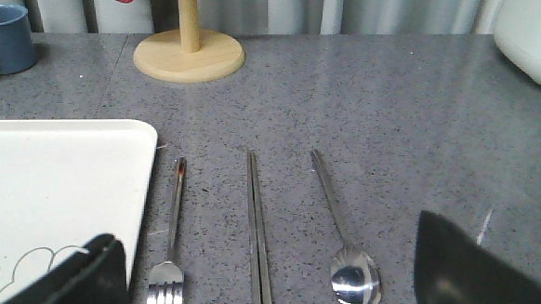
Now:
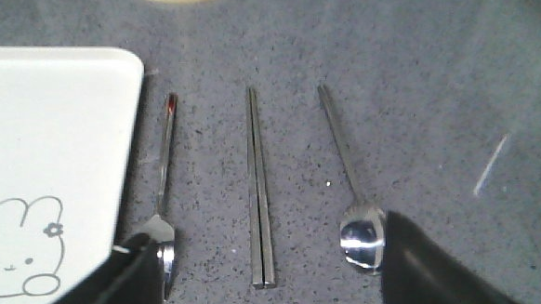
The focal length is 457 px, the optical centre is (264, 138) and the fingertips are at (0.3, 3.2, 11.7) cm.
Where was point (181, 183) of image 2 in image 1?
[189, 234]
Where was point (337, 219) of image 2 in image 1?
[329, 264]
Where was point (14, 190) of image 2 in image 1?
[42, 240]
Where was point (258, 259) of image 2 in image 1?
[258, 298]
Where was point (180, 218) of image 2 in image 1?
[188, 264]
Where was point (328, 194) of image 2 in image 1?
[320, 243]
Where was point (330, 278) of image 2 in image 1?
out of view
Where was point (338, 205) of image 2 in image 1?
[329, 252]
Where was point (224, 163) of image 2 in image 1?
[227, 216]
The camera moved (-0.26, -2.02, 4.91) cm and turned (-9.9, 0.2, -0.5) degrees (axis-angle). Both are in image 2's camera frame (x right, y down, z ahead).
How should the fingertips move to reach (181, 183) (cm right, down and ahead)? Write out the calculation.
Match in image 1: (189, 234)
Lens distortion: small
With the camera's turn undone = (189, 234) rotated by (9.9, -0.2, 0.5) degrees = (188, 153)
Parallax in y = 153 − 183 = -30 px
Pixels from centre = 153 − 138 = 15 px
Depth = (focal length × move down − pixels from centre × move ahead) / parallax = (457 × (-2.02) − 15 × 4.91) / (-30) = (-923.14 − 73.65) / (-30) = -996.79 / (-30) = 33.2 cm
Right of the camera = (x − centre x) × depth / focal length = (181 − 264) × 33.2 / 457 = -6.0 cm
Down from the camera = (y − centre y) × depth / focal length = (183 − 138) × 33.2 / 457 = 3.3 cm
From the fingertips = (right, down, depth) − fingertips = (-6.0, 3.3, 33.2) − (0.3, 3.2, 11.7) = (-6.3, 0.1, 21.5) cm
Between the fingers? no
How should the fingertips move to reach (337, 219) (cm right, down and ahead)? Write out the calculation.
Match in image 1: (329, 264)
Lens distortion: small
With the camera's turn undone = (329, 264) rotated by (9.9, -0.2, 0.5) degrees = (325, 183)
Parallax in y = 183 − 219 = -36 px
Pixels from centre = 183 − 138 = 45 px
Depth = (focal length × move down − pixels from centre × move ahead) / parallax = (457 × (-2.02) − 45 × 4.91) / (-36) = (-923.14 − 220.95) / (-36) = -1144.09 / (-36) = 31.8 cm
Right of the camera = (x − centre x) × depth / focal length = (337 − 264) × 31.8 / 457 = 5.1 cm
Down from the camera = (y − centre y) × depth / focal length = (219 − 138) × 31.8 / 457 = 5.6 cm
From the fingertips = (right, down, depth) − fingertips = (5.1, 5.6, 31.8) − (0.3, 3.2, 11.7) = (4.8, 2.4, 20.1) cm
Between the fingers? no
